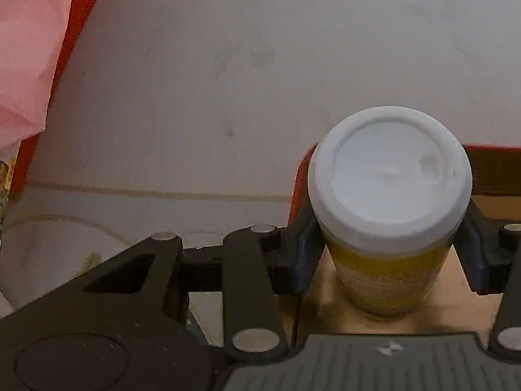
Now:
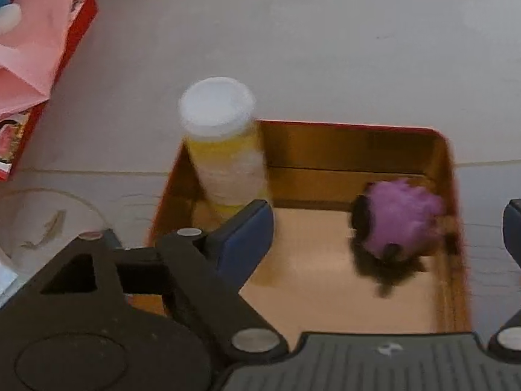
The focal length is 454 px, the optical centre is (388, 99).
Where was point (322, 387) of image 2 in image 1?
on the gripper
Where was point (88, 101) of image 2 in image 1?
[119, 71]
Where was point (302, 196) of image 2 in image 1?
hidden
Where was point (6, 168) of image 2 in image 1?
out of view
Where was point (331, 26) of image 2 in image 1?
out of view
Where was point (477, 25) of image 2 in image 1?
out of view
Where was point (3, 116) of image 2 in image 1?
out of view
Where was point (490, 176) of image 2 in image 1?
out of view
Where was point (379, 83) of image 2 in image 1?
out of view
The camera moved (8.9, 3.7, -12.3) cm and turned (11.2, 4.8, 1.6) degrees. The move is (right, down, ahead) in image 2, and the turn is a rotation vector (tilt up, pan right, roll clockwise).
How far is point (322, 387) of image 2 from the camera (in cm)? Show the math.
Same point in image 1: it moves with the camera, so can't triangulate
Estimated depth ≈ 4.8 cm
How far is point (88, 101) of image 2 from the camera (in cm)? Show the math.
Same point in image 1: (119, 71)
Lens distortion: too large to triangulate
Estimated depth ≈ 38.4 cm
